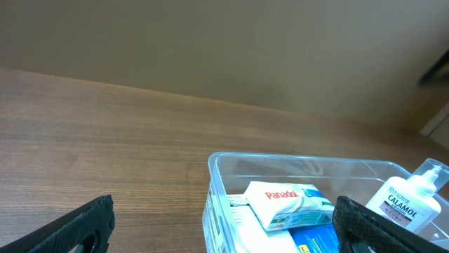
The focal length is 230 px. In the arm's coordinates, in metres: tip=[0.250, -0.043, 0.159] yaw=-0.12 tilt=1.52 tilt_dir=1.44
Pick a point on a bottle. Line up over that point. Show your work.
Bottle: pixel (403, 201)
Going straight down, the gripper lands: below the image
Error right in the image: about 0.260 m
Error up in the image: about 0.141 m
Image right, in the arm's axes = (cos(yaw), sin(yaw)) = (cos(-0.12), sin(-0.12)) = (0.993, -0.120)
Image up, in the arm's axes = (-sin(yaw), cos(yaw)) = (0.120, 0.993)
Move = error right * image right + error up * image up = 0.260 * (0.993, -0.120) + 0.141 * (0.120, 0.993) = (0.275, 0.109) m
Goal = tip + move = (0.250, -0.043) + (0.275, 0.109) = (0.525, 0.066) m
Distance to move = sqrt(0.275^2 + 0.109^2) = 0.296 m
Lined up before moving (within 0.02 m)? 0.296 >= 0.02, so no
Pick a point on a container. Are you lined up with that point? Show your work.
Container: pixel (351, 178)
Going straight down, the gripper lands: below the image
Error right in the image: about 0.232 m
Error up in the image: about 0.201 m
Image right, in the arm's axes = (cos(yaw), sin(yaw)) = (cos(-0.12), sin(-0.12)) = (0.993, -0.120)
Image up, in the arm's axes = (-sin(yaw), cos(yaw)) = (0.120, 0.993)
Move = error right * image right + error up * image up = 0.232 * (0.993, -0.120) + 0.201 * (0.120, 0.993) = (0.254, 0.172) m
Goal = tip + move = (0.250, -0.043) + (0.254, 0.172) = (0.504, 0.129) m
Distance to move = sqrt(0.254^2 + 0.172^2) = 0.307 m
Lined up (within 0.02 m)? 0.307 >= 0.02, so no
